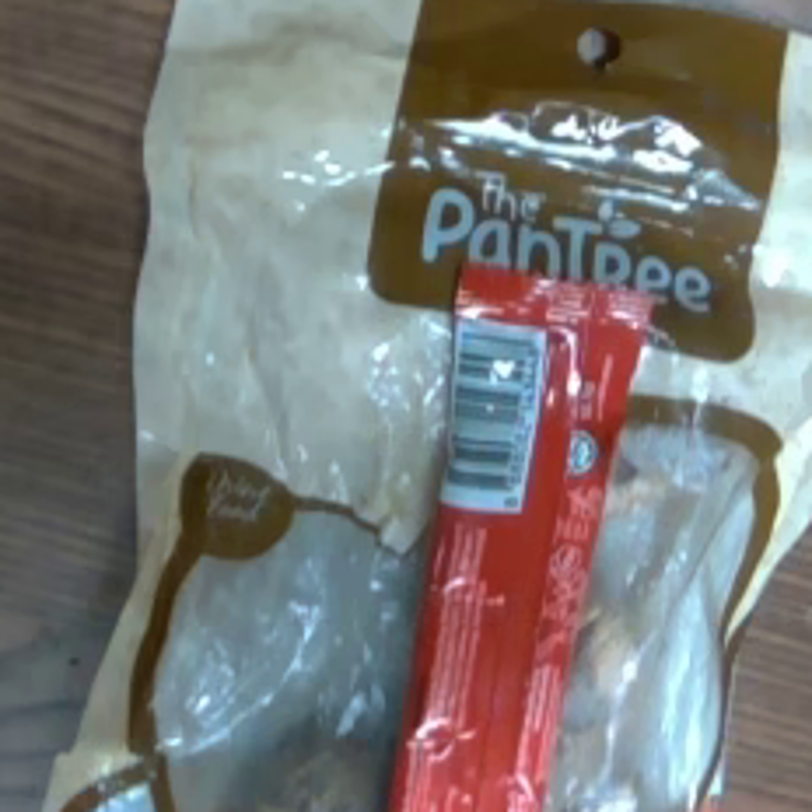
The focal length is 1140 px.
<question>On screen, relative to the brown snack bag at [418, 117], is the barcode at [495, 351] up or down?</question>
<answer>down</answer>
<question>Is the barcode over 3 cm wide?</question>
<answer>No.</answer>
